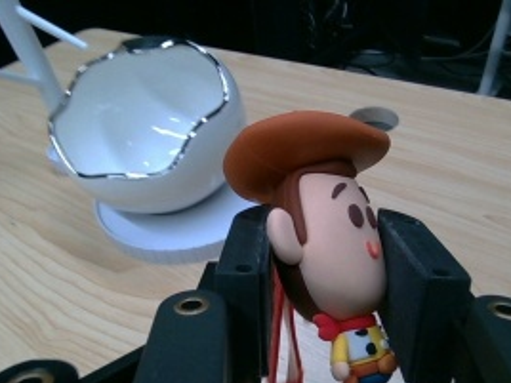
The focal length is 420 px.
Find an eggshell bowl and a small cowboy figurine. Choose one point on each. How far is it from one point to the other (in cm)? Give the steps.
Eggshell bowl: at (147, 122), depth ≈ 35.4 cm
Small cowboy figurine: at (296, 159), depth ≈ 10.1 cm
Gap across the image ≈ 14.4 cm
Depth gap = 35.4 − 10.1 = 25.3 cm
Total distance = √(gap across the image² + depth gap²) = √(14.4² + 25.3²) = 29.1 cm
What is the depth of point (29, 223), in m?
0.349
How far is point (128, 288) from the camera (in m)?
0.289
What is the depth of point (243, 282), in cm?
7.4
